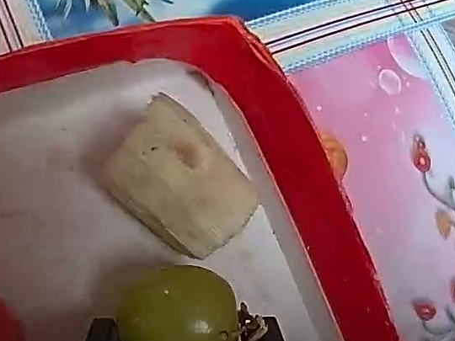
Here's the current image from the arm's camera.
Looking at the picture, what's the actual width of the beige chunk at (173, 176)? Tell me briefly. About 35 mm, judging by the image.
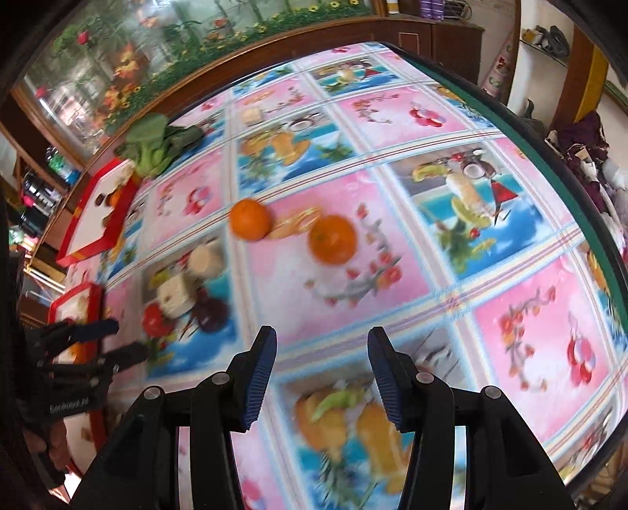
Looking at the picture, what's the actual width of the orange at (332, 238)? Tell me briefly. About 33 mm, judging by the image.
